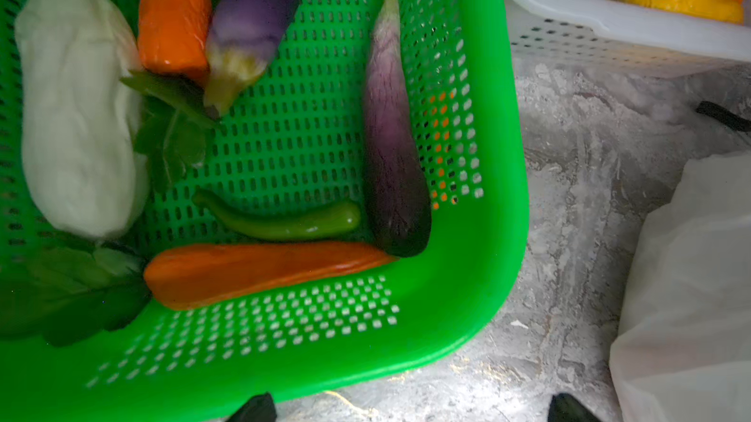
Input: Would the pale vegetable at x=84, y=170 be cut away before the middle if you cropped the photo bit by bit from its left side? Answer in JSON.
Output: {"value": "yes"}
Input: If the pale vegetable at x=84, y=170 were removed, would the number of items to the left of the gripper, from the camera's view, go down? Answer in JSON.
Output: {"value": "yes"}
